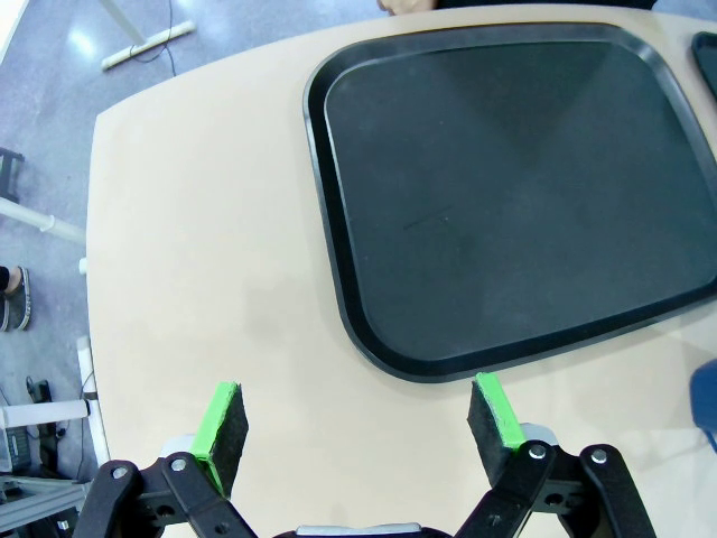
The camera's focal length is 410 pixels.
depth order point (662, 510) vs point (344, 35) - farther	point (344, 35)
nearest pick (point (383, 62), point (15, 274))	point (383, 62)
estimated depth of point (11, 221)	135.2cm
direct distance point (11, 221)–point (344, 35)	188.3cm
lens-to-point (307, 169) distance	29.0cm
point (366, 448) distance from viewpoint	25.2cm
